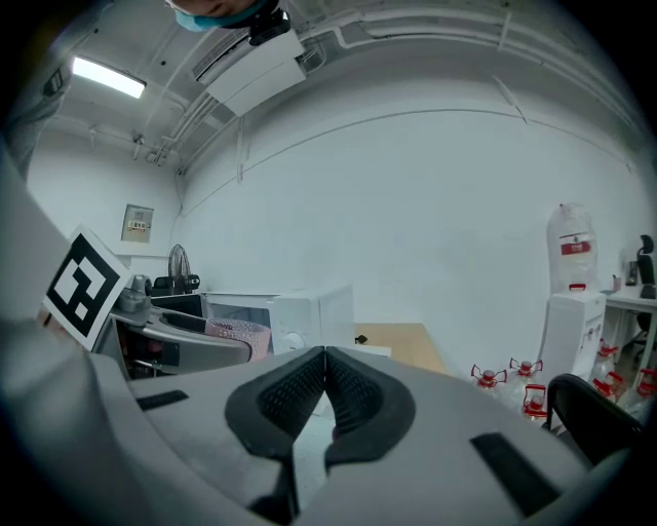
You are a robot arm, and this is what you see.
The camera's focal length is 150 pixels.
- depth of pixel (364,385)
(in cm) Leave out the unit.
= 6.3
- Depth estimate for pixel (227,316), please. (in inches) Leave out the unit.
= 19.6
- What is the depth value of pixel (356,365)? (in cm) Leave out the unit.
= 7.5
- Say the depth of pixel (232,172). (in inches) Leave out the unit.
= 53.5
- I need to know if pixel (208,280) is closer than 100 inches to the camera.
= Yes.
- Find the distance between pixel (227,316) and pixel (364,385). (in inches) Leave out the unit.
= 23.5
